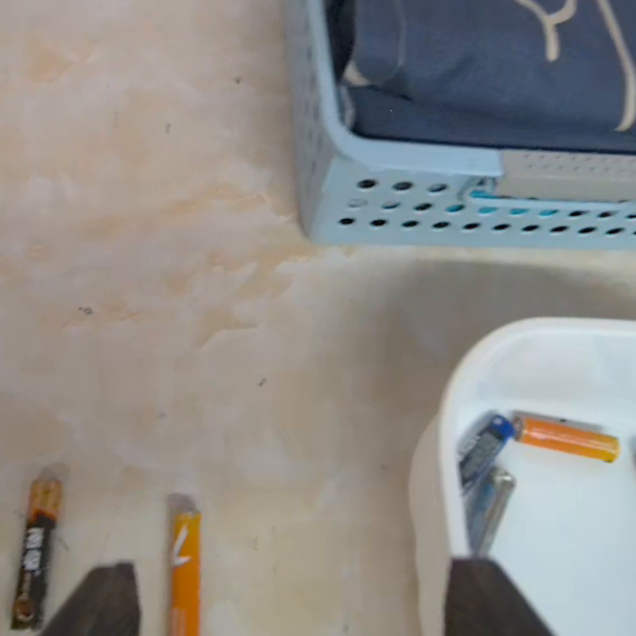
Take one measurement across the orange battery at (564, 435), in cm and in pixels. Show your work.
Real span ≈ 4.6 cm
Edge pixels: (513, 424), (620, 448)
Span in the image = √((620 − 513)² + (448 − 424)²) = 110 px
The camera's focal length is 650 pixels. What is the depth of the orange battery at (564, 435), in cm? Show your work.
Depth = focal length × real span / span in the image = 650 × 4.6 / 110 = 27.2 cm
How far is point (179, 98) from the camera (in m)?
0.328
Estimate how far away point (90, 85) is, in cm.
32.2
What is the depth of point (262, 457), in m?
0.253
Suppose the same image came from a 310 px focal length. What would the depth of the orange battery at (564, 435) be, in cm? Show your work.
Depth = focal length × real span / span in the image = 310 × 4.6 / 110 = 13.0 cm
